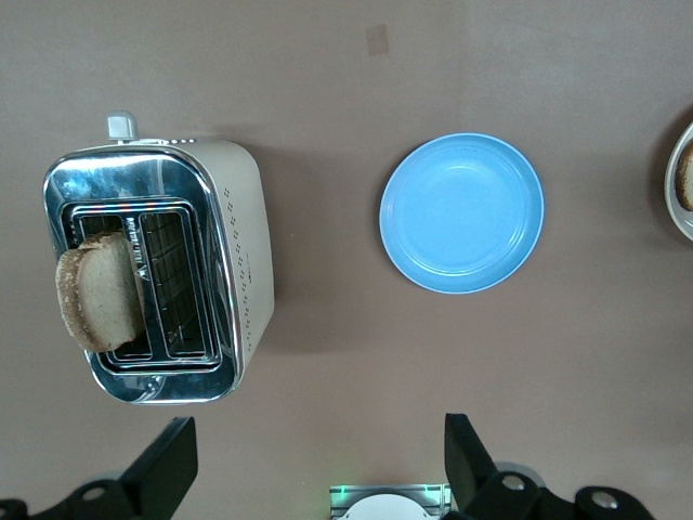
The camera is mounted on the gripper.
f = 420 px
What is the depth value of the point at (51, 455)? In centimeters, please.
66.5 cm

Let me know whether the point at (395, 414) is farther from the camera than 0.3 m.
yes

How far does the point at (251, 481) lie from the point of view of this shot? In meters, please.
0.675 m

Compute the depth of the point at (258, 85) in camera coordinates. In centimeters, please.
48.9 cm

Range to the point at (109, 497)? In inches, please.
4.0 in

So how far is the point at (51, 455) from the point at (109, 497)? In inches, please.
29.3 in

